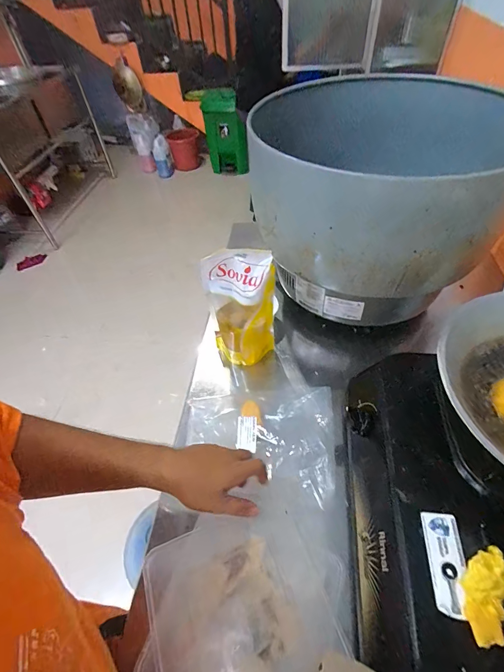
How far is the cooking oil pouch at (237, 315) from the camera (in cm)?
61.9
